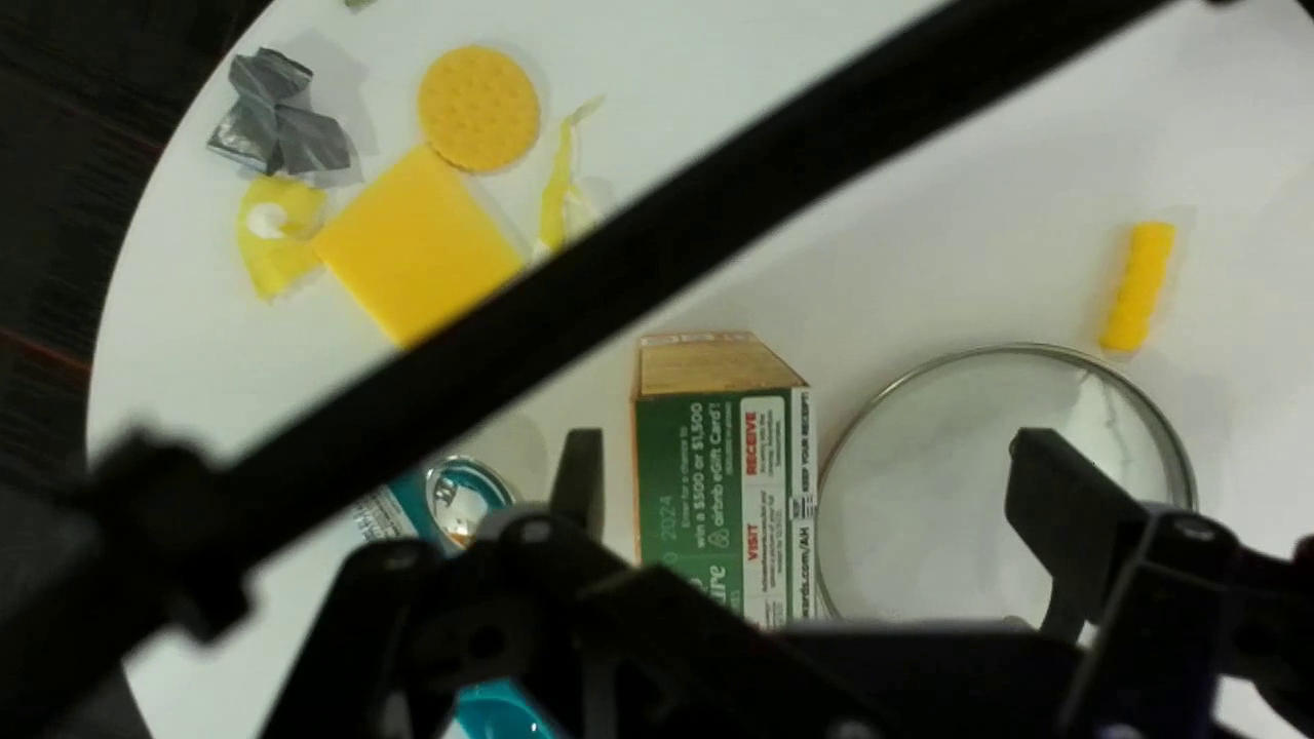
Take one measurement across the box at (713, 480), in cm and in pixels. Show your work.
Real size ≈ 5.0 cm
Edges: (635, 485), (815, 474)
Size in the image = √((815 - 635)² + (485 - 474)²) = 180 px
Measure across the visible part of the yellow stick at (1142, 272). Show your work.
Real size ≈ 5.5 cm
Edges: (1118, 352), (1158, 222)
Size in the image = √((1158 - 1118)² + (352 - 222)²) = 136 px
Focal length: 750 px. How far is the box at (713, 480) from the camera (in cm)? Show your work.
Distance from the camera = focal length × real size / size in the image = 750 × 5.0 / 180 = 20.8 cm
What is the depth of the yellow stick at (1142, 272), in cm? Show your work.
Distance from the camera = focal length × real size / size in the image = 750 × 5.5 / 136 = 30.3 cm
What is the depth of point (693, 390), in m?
0.206
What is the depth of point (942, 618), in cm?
34.4
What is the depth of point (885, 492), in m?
0.334
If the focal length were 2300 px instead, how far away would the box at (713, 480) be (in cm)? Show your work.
Distance from the camera = focal length × real size / size in the image = 2300 × 5.0 / 180 = 63.9 cm
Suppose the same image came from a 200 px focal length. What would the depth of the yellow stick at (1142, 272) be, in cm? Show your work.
Distance from the camera = focal length × real size / size in the image = 200 × 5.5 / 136 = 8.1 cm
